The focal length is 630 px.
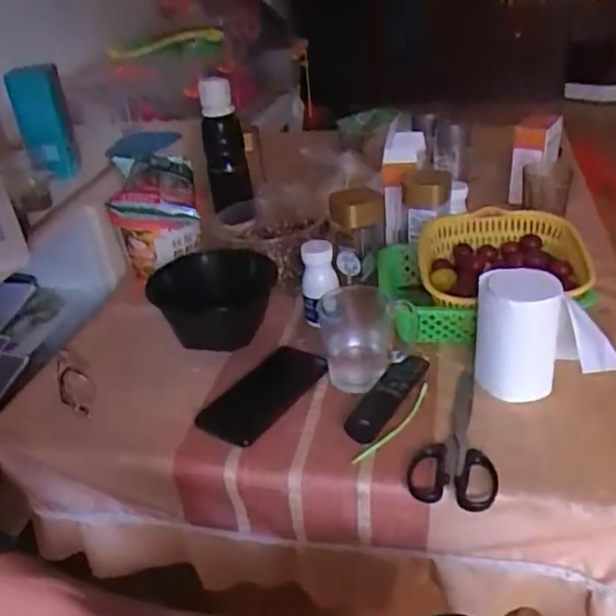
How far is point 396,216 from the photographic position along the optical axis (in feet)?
3.05

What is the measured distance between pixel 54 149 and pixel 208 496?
0.73m

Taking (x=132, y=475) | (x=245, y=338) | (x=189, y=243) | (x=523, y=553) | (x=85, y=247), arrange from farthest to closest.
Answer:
(x=85, y=247), (x=189, y=243), (x=245, y=338), (x=132, y=475), (x=523, y=553)

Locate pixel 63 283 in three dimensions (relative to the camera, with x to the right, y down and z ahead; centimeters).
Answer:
(-41.9, -4.2, 108.2)

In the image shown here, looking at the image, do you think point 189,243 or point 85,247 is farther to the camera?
point 85,247

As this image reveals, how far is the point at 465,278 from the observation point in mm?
761

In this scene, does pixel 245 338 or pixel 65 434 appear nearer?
pixel 65 434

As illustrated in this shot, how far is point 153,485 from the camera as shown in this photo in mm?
672

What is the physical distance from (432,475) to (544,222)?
0.41m

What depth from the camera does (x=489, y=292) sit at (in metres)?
0.62

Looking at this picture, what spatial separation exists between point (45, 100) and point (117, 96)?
338mm

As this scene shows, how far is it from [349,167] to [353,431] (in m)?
0.59

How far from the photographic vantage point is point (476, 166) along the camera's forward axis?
46.05 inches

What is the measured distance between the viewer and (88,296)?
1077mm

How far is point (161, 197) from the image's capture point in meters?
0.85

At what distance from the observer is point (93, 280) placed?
1073 mm

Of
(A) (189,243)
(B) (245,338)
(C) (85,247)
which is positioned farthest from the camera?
(C) (85,247)

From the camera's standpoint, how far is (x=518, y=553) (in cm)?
60.4

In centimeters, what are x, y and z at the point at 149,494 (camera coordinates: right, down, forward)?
(-17.0, 20.0, 67.7)

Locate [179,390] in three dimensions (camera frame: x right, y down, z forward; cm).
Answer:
(-15.4, 9.9, 75.4)

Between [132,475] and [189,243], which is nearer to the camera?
[132,475]

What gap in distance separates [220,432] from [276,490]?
91 millimetres

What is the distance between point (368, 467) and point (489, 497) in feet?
0.38
